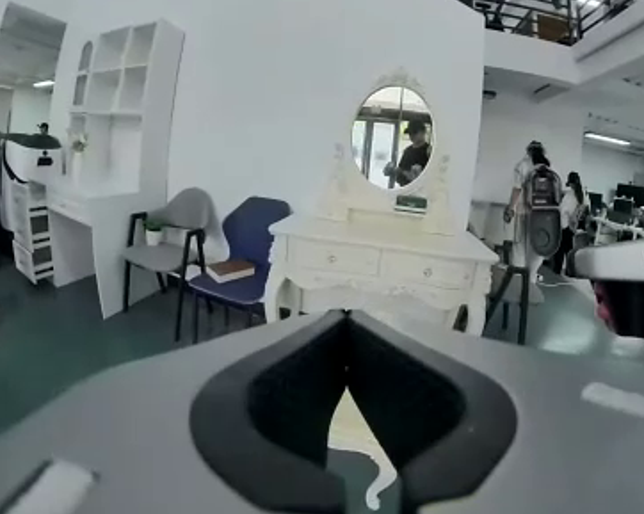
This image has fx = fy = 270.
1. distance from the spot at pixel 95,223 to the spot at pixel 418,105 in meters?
1.88 m.
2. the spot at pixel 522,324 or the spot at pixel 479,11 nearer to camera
The spot at pixel 522,324.
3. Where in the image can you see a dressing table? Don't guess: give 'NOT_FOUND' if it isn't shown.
383,258
